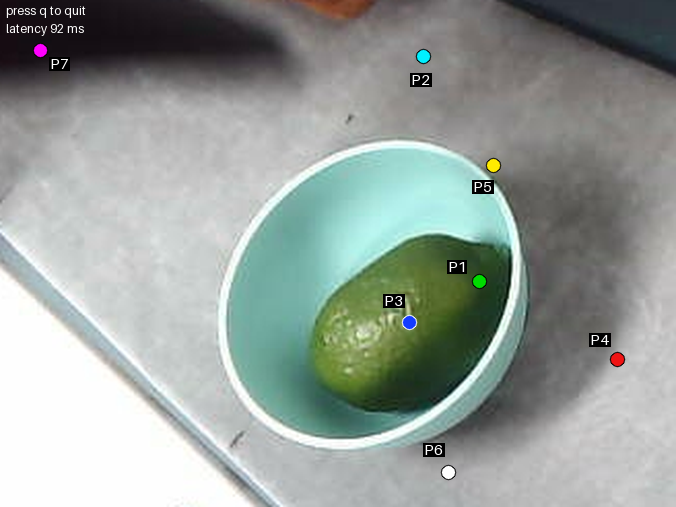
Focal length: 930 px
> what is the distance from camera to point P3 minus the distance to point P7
Point P3 sits 8.9 centimeters further back.
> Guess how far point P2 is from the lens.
Roughly 44.1 centimeters from the viewpoint.
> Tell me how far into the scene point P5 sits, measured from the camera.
Close to 39.8 centimeters.
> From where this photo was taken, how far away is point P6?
It's about 34.9 centimeters away.
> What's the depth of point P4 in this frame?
The camera is 33.4 centimeters from point P4.
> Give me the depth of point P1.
It's roughly 32.9 centimeters from the lens.
